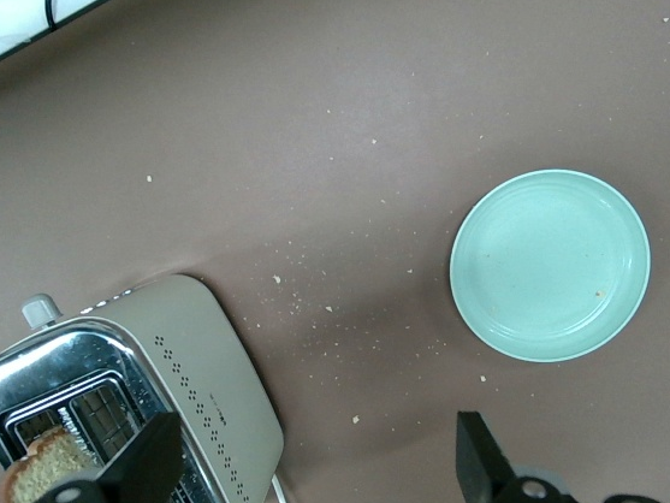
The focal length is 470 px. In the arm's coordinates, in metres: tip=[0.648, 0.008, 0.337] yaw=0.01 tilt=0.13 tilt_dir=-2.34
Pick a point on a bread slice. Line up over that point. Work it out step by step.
Bread slice: at (55, 455)
Going straight down, the gripper lands at: (370, 244)
Gap right in the picture ≈ -0.233 m
Gap up in the picture ≈ -0.128 m
Picture right, in the arm's axes = (cos(yaw), sin(yaw)) = (cos(0.01), sin(0.01)) = (1.000, 0.010)
Picture up, in the arm's axes = (-sin(yaw), cos(yaw)) = (-0.010, 1.000)
Move = gap right · picture right + gap up · picture up = -0.233 · (1.000, 0.010) + (-0.128) · (-0.010, 1.000) = (-0.232, -0.130) m
New position = tip + move = (0.648, 0.008) + (-0.232, -0.130) = (0.416, -0.122) m
Length of the move = √((-0.232)² + (-0.130)²) = 0.266 m
Lined up to begin with (within 0.02 m)? 0.266 ≥ 0.02, so no
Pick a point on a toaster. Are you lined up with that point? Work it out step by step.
Toaster: at (158, 348)
Going straight down, the gripper lands at: (370, 244)
Gap right in the picture ≈ -0.162 m
Gap up in the picture ≈ -0.053 m
Picture right, in the arm's axes = (cos(yaw), sin(yaw)) = (cos(0.01), sin(0.01)) = (1.000, 0.010)
Picture up, in the arm's axes = (-sin(yaw), cos(yaw)) = (-0.010, 1.000)
Move = gap right · picture right + gap up · picture up = -0.162 · (1.000, 0.010) + (-0.053) · (-0.010, 1.000) = (-0.161, -0.055) m
New position = tip + move = (0.648, 0.008) + (-0.161, -0.055) = (0.487, -0.047) m
Length of the move = √((-0.161)² + (-0.055)²) = 0.170 m
Lined up (within 0.02 m)? 0.170 ≥ 0.02, so no
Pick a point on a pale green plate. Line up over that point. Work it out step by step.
Pale green plate: at (551, 258)
Going straight down, the gripper lands at: (370, 244)
Gap right in the picture ≈ 0.189 m
Gap up in the picture ≈ -0.014 m
Picture right, in the arm's axes = (cos(yaw), sin(yaw)) = (cos(0.01), sin(0.01)) = (1.000, 0.010)
Picture up, in the arm's axes = (-sin(yaw), cos(yaw)) = (-0.010, 1.000)
Move = gap right · picture right + gap up · picture up = 0.189 · (1.000, 0.010) + (-0.014) · (-0.010, 1.000) = (0.189, -0.012) m
New position = tip + move = (0.648, 0.008) + (0.189, -0.012) = (0.837, -0.004) m
Length of the move = √(0.189² + (-0.012)²) = 0.189 m
Lined up to begin with (within 0.02 m)? 0.189 ≥ 0.02, so no
